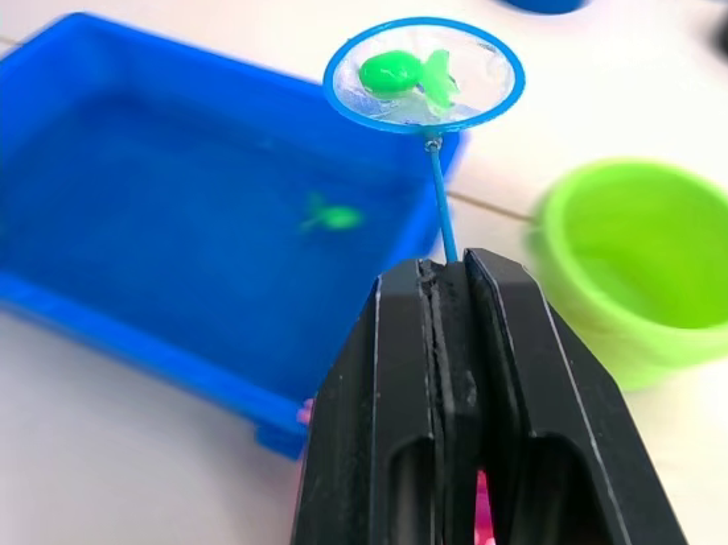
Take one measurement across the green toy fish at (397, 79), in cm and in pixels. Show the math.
True span ≈ 3.6 cm
Edge pixels: (361, 81), (451, 78)
Span in pixels = √((451 - 361)² + (81 - 78)²) = 90 px
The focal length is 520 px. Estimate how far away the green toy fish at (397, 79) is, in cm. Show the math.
Distance = focal length × true span / span in pixels = 520 × 3.6 / 90 = 20.8 cm
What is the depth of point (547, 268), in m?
0.24
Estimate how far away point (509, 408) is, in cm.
6.1
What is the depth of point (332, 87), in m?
0.21
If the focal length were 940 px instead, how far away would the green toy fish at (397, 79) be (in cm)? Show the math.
Distance = focal length × true span / span in pixels = 940 × 3.6 / 90 = 37.6 cm
